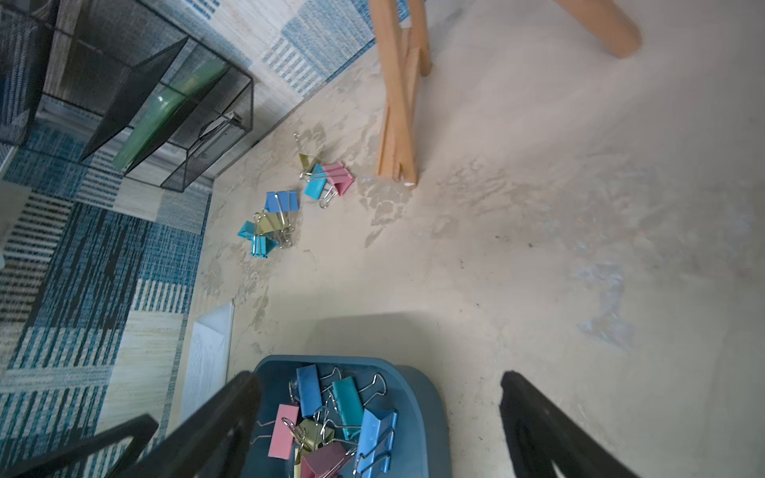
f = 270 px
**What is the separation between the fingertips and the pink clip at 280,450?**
It's 31.1 centimeters.

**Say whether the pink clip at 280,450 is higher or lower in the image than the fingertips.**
The pink clip at 280,450 is lower in the image.

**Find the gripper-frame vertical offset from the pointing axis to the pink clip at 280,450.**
It's 26.4 centimeters down in the gripper's frame.

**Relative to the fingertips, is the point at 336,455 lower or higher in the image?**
The point at 336,455 is lower in the image.

